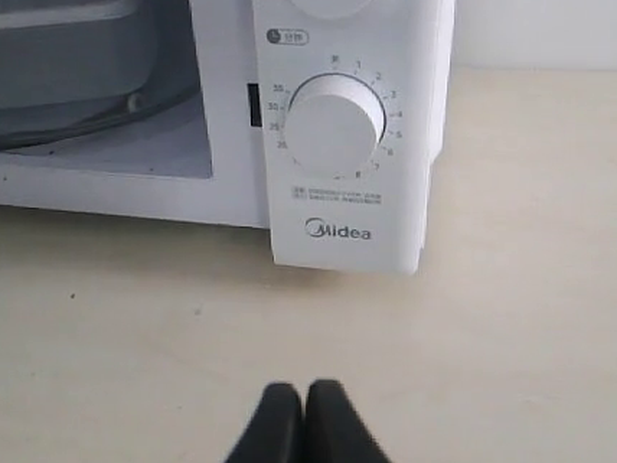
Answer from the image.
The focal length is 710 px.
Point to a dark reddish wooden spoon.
not visible
